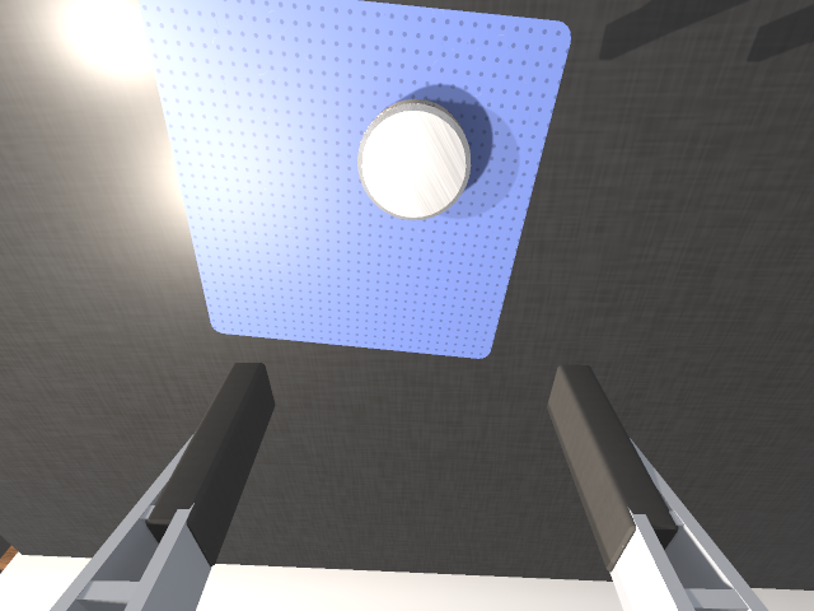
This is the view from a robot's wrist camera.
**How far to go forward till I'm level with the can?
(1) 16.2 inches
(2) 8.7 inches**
(2)

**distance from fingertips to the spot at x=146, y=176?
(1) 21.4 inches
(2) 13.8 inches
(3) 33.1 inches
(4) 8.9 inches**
(2)

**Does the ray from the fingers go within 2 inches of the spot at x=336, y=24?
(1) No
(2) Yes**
(1)

